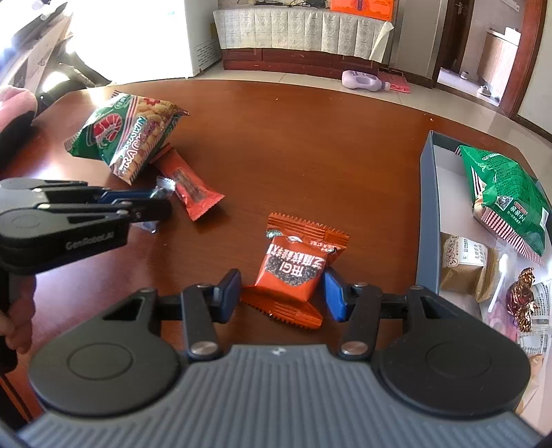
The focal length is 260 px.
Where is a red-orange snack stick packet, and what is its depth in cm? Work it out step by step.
Position in the image: (299, 251)
Edges: (287, 296), (310, 221)
Size in pixels = sqrt((310 - 287)^2 + (296 - 221)^2) = 78 px
Real size: about 4.1 cm
Depth = focal length * real size / size in pixels = 260 * 4.1 / 78 = 13.7 cm
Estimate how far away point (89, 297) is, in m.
0.155
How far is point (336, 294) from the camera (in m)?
0.103
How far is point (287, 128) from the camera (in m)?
0.301
